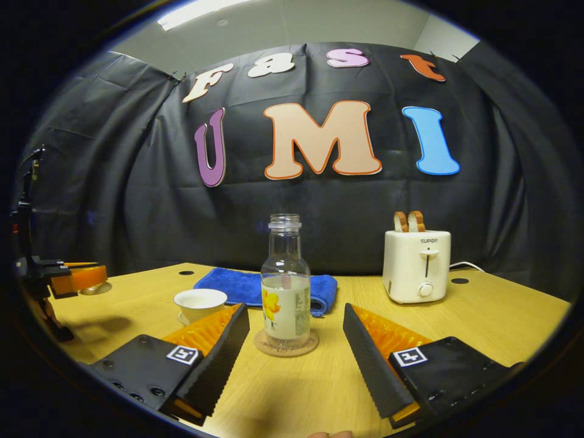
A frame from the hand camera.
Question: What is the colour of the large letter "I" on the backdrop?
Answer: The large letter "I" is blue.

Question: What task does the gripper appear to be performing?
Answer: Reaching to grasp the bottle

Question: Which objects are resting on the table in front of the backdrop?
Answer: Bottle, coaster, small white cup, cloth, toaster

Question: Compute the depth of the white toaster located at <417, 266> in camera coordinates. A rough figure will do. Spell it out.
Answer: three hundred eight millimetres

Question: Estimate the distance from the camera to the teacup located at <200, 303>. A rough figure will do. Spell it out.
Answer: two hundred fifty-five millimetres

